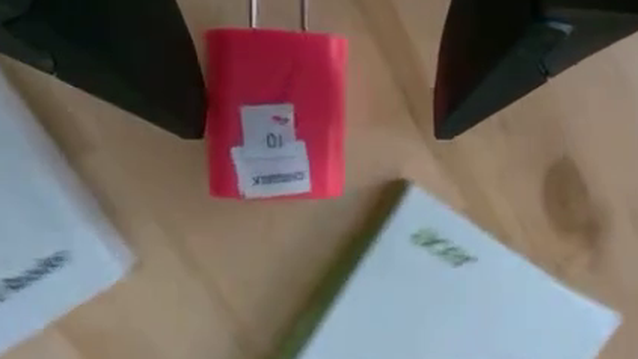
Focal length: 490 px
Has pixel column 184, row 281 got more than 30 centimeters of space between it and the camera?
nope

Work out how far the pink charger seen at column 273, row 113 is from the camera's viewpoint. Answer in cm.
~10.9 centimeters

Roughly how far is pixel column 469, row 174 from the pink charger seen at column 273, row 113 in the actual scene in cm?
~7.1 centimeters

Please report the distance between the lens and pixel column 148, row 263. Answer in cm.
~14.4 centimeters

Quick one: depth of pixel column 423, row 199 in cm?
~13.6 centimeters

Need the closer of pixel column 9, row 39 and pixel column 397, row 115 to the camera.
pixel column 9, row 39

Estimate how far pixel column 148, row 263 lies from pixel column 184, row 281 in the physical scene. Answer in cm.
~1.1 centimeters

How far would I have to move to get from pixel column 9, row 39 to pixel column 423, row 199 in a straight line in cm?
~10.1 centimeters

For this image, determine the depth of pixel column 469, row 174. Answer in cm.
~15.0 centimeters

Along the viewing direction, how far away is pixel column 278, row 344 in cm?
~15.0 centimeters

